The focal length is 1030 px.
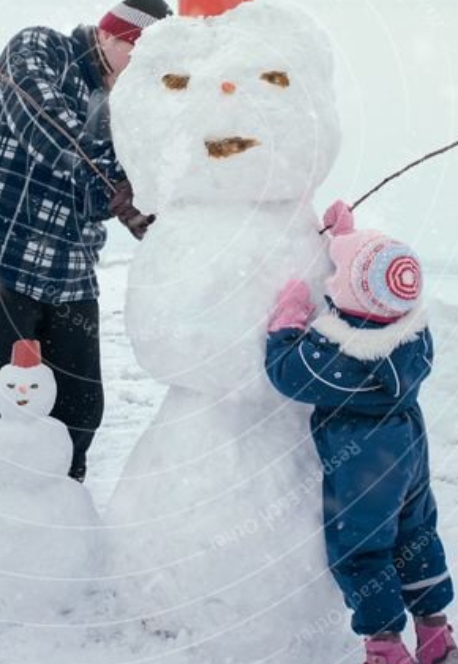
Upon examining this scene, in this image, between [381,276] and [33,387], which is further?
[33,387]

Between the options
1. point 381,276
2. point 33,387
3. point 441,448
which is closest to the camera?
point 381,276

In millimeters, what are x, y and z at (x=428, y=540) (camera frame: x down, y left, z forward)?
(600, -579, 3135)

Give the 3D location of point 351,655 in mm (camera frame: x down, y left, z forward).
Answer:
(958, -361, 3238)

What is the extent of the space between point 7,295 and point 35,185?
1.42 ft

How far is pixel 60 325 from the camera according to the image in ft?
13.2

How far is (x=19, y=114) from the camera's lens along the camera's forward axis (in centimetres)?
357

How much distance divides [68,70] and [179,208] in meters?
0.89

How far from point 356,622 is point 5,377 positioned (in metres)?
1.32

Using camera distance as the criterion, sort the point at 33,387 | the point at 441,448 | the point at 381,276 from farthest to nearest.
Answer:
the point at 441,448 > the point at 33,387 > the point at 381,276

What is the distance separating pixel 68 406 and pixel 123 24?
152 cm

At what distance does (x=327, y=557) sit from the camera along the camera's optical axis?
3.11 meters

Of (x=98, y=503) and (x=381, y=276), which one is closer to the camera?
(x=381, y=276)

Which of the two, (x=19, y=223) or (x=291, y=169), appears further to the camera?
(x=19, y=223)

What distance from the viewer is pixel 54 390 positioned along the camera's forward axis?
3.46 m

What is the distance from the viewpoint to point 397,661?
9.85 feet

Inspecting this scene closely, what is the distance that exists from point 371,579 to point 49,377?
1.21 metres

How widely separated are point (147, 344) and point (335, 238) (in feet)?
2.20

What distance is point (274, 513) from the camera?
3101mm

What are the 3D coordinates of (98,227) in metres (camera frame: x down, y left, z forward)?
(-0.41, 0.51, 4.01)

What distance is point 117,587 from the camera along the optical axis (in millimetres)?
3324

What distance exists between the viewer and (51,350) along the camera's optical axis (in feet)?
13.4

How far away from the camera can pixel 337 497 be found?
298cm
